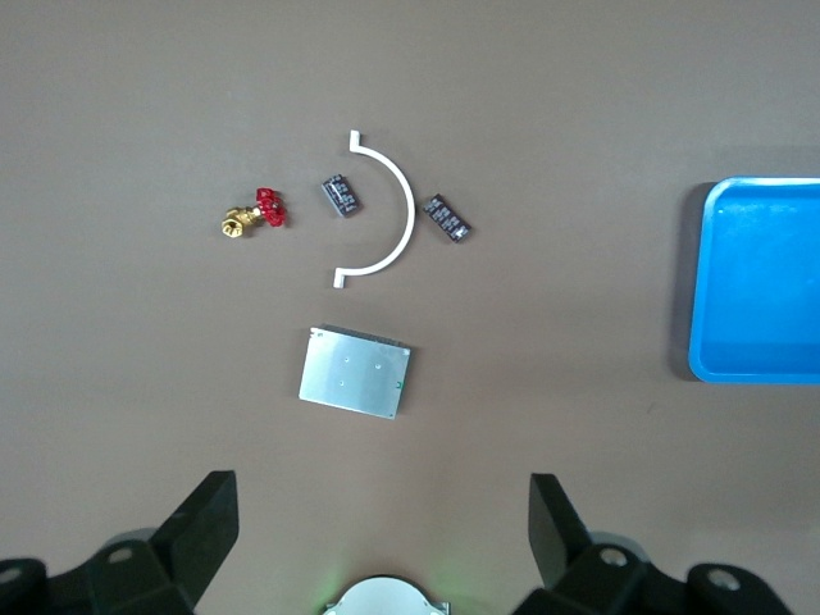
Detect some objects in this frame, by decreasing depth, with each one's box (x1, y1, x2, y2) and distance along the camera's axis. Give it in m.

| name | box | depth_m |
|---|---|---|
| blue plastic tray | [689, 177, 820, 384] | 0.661 |
| silver metal box | [300, 325, 411, 419] | 0.646 |
| black terminal block | [423, 195, 472, 243] | 0.626 |
| brass valve | [222, 208, 264, 238] | 0.624 |
| black terminal block | [322, 174, 360, 218] | 0.623 |
| white curved handle | [333, 131, 415, 288] | 0.618 |

